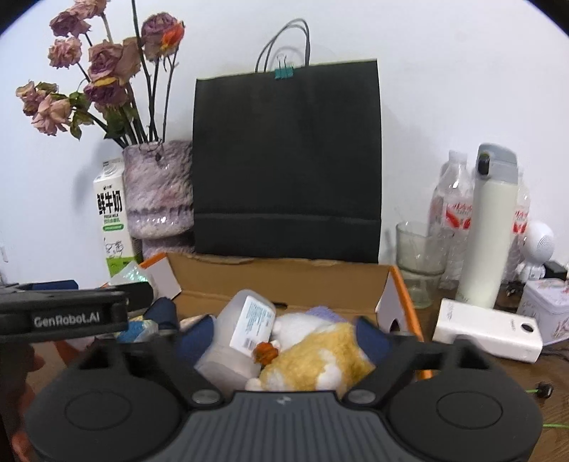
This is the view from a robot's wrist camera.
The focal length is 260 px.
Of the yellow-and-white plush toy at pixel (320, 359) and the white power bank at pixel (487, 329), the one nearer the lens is the yellow-and-white plush toy.
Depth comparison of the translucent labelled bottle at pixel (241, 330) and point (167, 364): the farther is the translucent labelled bottle at pixel (241, 330).
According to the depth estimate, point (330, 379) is 0.15 m from the camera.
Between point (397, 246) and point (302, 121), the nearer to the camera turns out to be point (302, 121).
